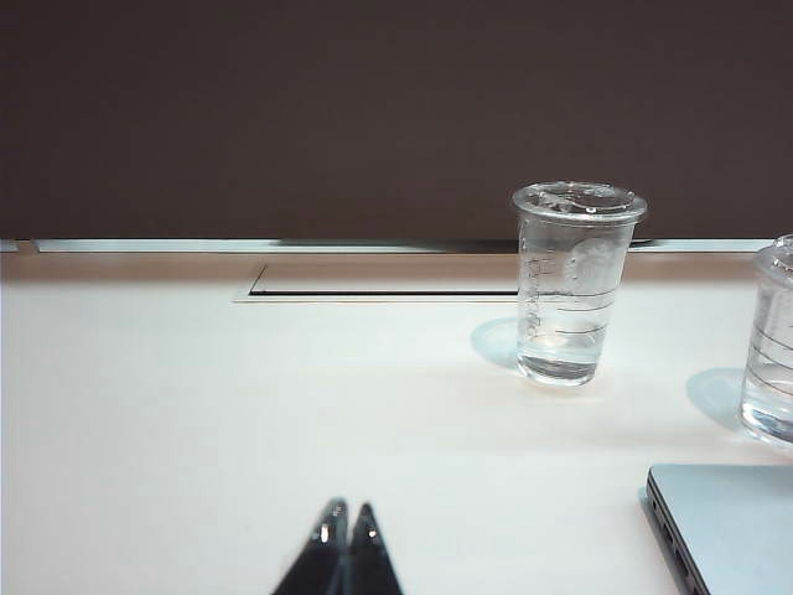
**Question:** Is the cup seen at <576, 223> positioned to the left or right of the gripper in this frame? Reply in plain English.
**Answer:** For the cup seen at <576, 223>, it's right.

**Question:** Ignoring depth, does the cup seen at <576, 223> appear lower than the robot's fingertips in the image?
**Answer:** No.

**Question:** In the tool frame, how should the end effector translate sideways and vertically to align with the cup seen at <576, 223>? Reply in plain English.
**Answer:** Shift 12.7 cm right and 6.7 cm down.

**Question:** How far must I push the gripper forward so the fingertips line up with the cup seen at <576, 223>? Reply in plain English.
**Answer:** 31.2 cm or so.

